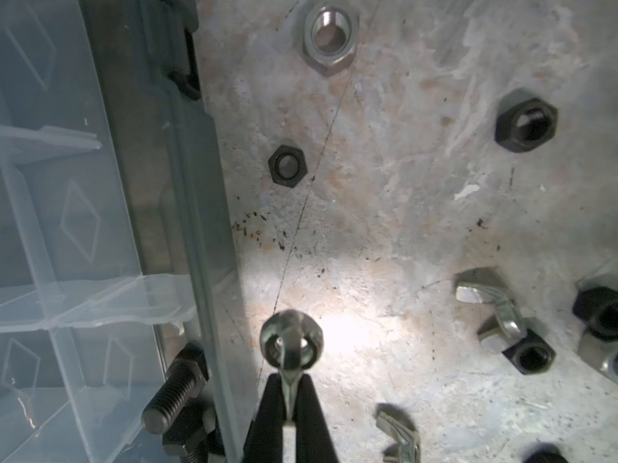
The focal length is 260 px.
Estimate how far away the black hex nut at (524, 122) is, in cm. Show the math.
Actual size ≈ 1.9 cm
Edges: (515, 105), (537, 146)
Size in pixels = √((537 − 515)² + (146 − 105)²) = 47 px
Depth = focal length × actual size / size in pixels = 260 × 1.9 / 47 = 10.5 cm
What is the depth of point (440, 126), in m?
0.123
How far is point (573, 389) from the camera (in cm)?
13.6
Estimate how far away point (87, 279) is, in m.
0.123
